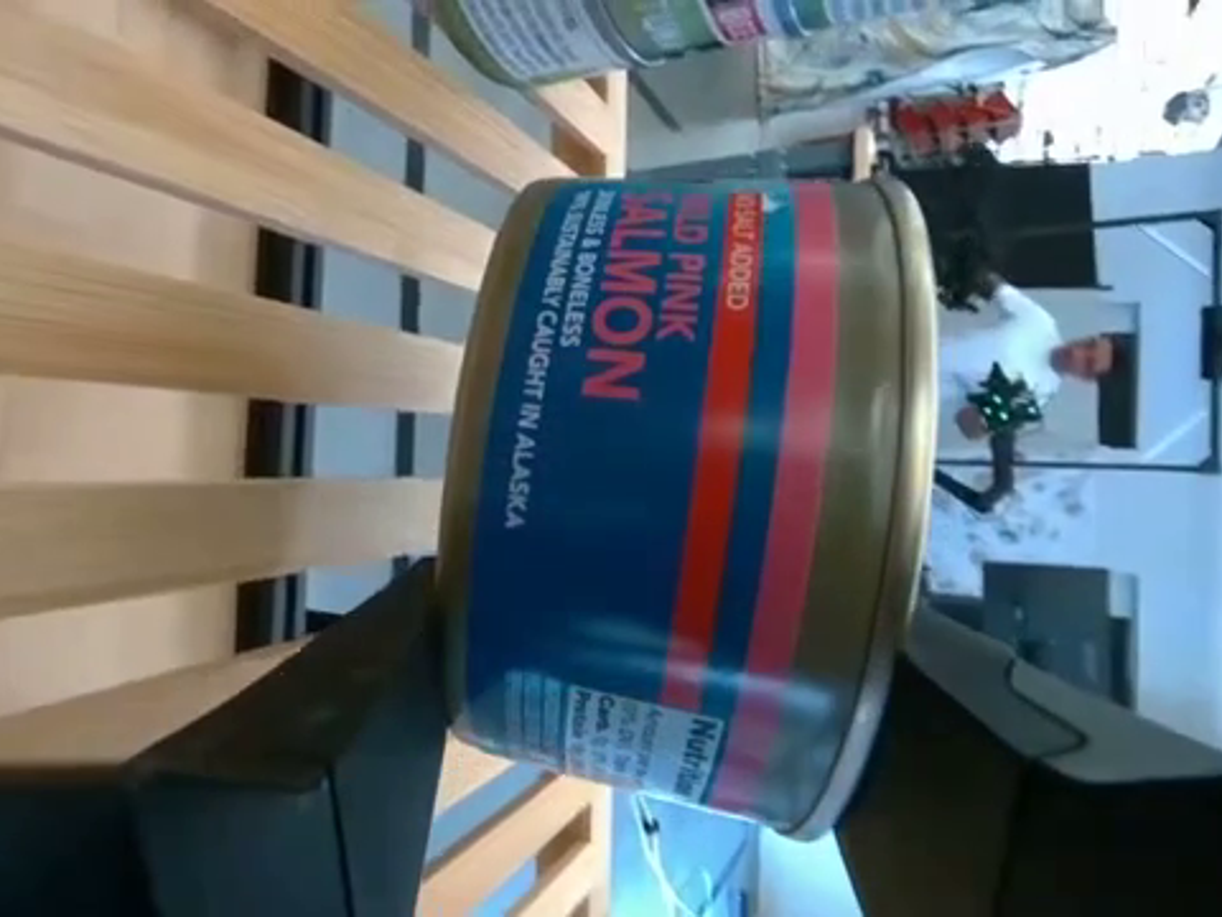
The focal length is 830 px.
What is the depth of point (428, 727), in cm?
8.9
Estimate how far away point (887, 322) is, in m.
0.086
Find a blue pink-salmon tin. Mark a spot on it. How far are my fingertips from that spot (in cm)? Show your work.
Where the fingertips would meet: at (597, 598), depth ~ 10.9 cm
Blue pink-salmon tin: at (675, 436), depth ~ 8.6 cm
Forward = object depth - fingertip depth = 8.6 - 10.9 = -2.3 cm
Right of the fingertips ~ 0.6 cm
Down from the fingertips ~ -2.1 cm
Total distance = sqrt(forward**2 + right**2 + down**2) = sqrt((-2.3)**2 + 0.6**2 + (-2.1)**2) = 3.2 cm
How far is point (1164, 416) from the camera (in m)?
3.234
